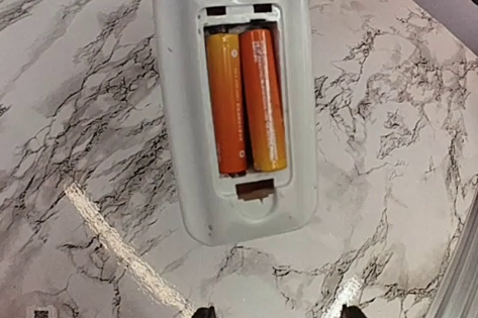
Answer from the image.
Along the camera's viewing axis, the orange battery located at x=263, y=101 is 9.9 centimetres out.
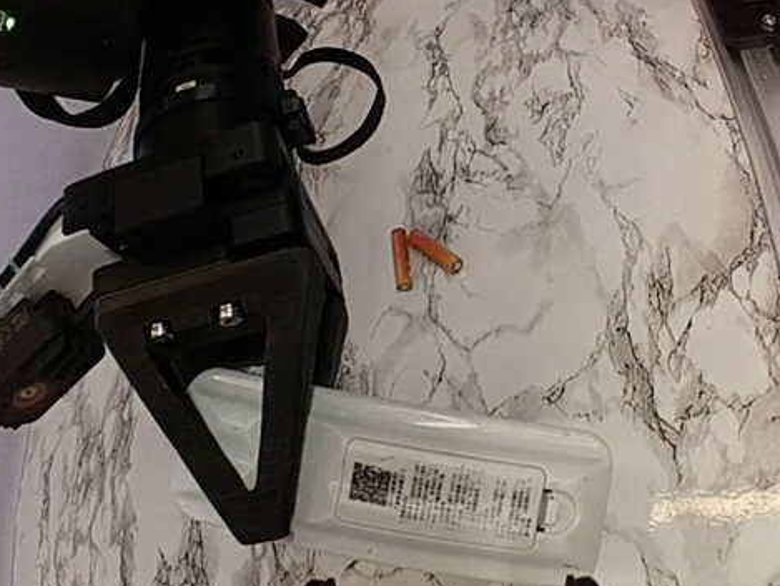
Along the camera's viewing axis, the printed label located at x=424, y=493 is 14.9 centimetres out.
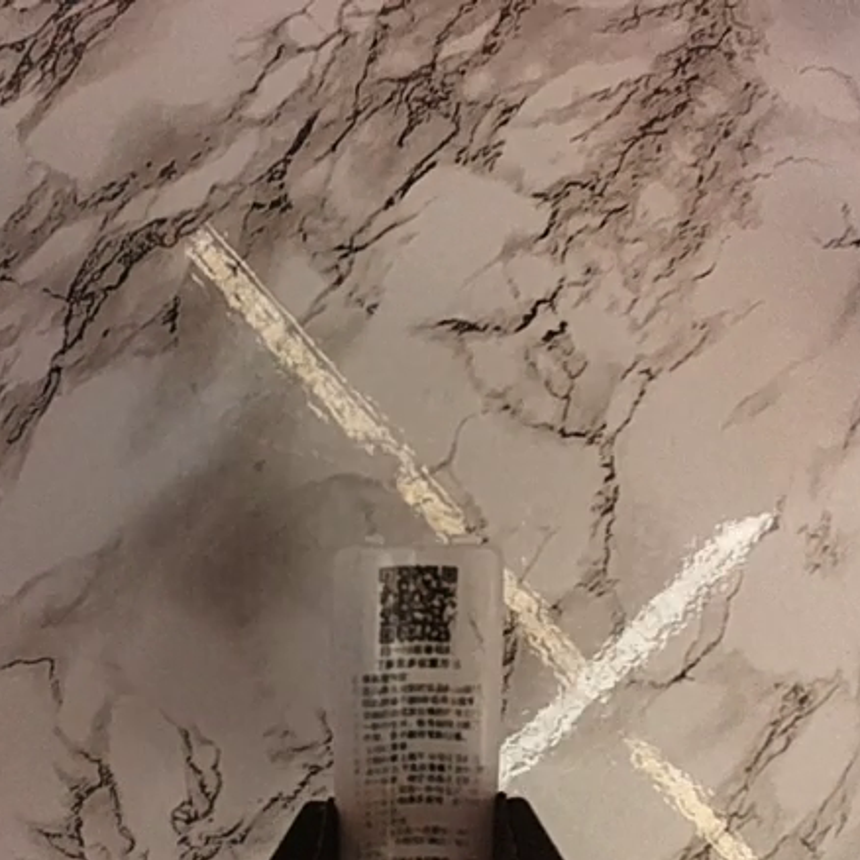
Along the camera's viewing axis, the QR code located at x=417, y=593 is 8.6 centimetres out.
